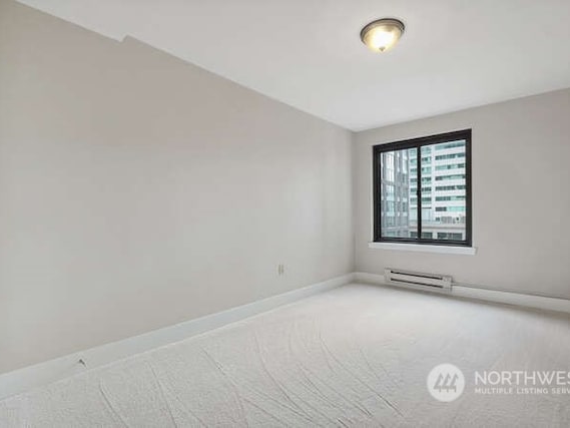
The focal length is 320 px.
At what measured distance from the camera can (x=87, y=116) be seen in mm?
2350

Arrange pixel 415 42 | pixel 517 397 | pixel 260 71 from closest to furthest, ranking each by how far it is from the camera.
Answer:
pixel 517 397, pixel 415 42, pixel 260 71

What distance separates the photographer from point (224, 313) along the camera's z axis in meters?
3.21

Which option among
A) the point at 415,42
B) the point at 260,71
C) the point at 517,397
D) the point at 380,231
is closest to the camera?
the point at 517,397

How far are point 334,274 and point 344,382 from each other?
8.69 feet

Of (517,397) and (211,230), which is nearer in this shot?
(517,397)

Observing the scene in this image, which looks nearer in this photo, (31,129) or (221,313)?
(31,129)

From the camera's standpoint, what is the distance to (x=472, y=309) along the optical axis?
139 inches

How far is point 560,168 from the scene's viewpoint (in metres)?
3.40

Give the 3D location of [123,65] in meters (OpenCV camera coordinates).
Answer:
(-1.26, -1.16, 2.54)

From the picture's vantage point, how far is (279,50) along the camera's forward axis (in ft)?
8.71

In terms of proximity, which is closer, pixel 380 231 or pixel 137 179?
pixel 137 179

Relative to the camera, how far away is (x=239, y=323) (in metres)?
3.23

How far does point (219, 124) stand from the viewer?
3194mm

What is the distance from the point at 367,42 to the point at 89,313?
2875 mm

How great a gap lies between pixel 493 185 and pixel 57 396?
458 centimetres

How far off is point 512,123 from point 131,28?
13.3 feet

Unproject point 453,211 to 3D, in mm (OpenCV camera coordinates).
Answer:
(2306, -28, 4287)

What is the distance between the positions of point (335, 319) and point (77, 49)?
10.4 feet

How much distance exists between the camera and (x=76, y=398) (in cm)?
198

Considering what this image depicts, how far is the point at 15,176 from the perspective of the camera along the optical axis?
207 centimetres

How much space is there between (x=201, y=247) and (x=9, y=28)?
2.01 metres

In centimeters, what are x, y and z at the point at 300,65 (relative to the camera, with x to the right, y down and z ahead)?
(14, -136, 292)
